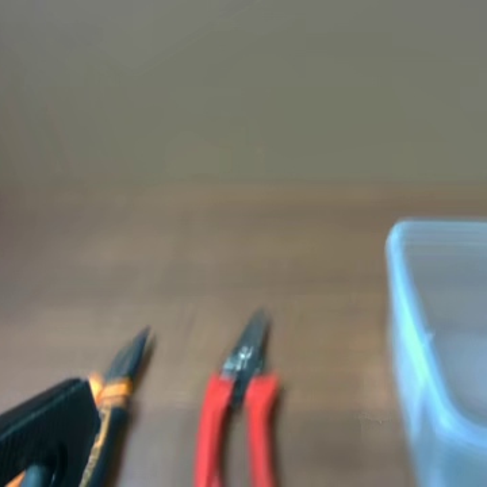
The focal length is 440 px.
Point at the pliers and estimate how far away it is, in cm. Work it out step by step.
Pixel: (241, 384)
Edges: (204, 398), (273, 399)
Size in pixels = sqrt((273 - 204)**2 + (399 - 398)**2) = 69 px
Physical size ~ 4.8 cm
Depth = focal length * physical size / size in pixels = 440 * 4.8 / 69 = 30.6 cm
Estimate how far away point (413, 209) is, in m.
0.57
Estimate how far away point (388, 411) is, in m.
0.31
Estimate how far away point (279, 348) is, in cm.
35.6
